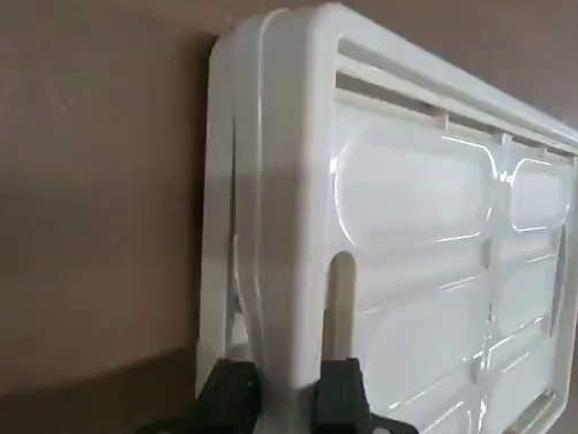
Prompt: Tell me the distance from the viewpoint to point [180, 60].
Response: 16.8 cm

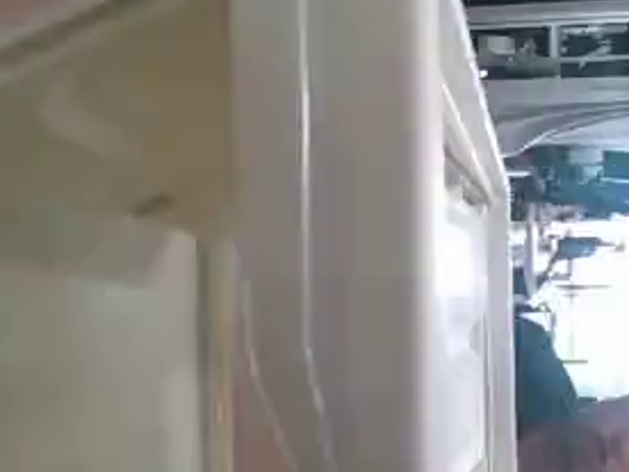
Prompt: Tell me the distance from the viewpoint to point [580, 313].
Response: 631.4 cm

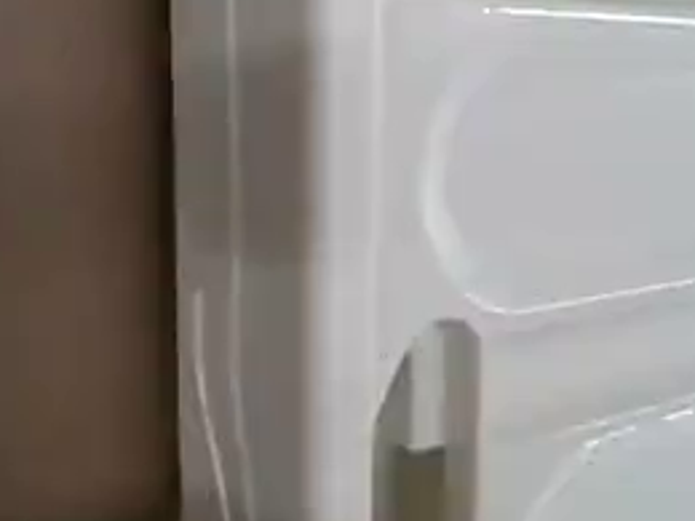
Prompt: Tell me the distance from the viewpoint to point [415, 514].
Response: 19.6 cm

